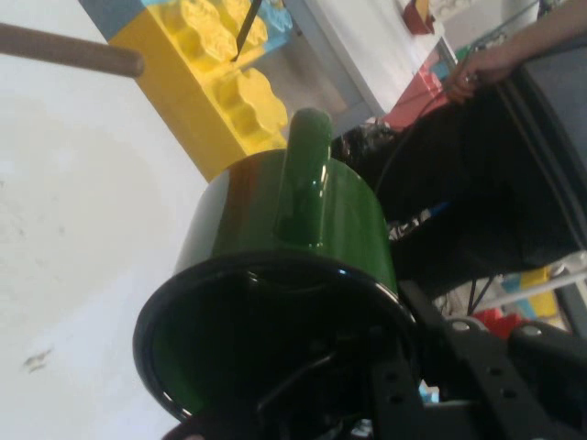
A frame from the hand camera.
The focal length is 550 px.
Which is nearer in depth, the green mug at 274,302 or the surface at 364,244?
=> surface at 364,244
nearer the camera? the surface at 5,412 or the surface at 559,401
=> surface at 559,401
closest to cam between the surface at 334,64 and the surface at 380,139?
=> surface at 334,64
